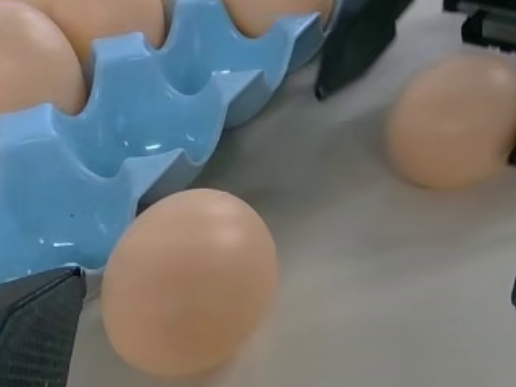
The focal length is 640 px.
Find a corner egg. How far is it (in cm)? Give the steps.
Position in the image: (189, 281)
Endpoints: (126, 362), (249, 207)
Size in pixels = √((249 − 126)² + (362 − 207)²) = 198 px
Actual size ≈ 4.8 cm
Depth = focal length × actual size / size in pixels = 640 × 4.8 / 198 = 15.5 cm
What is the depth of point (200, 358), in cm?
15.2
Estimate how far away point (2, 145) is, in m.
0.18
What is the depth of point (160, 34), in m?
0.24
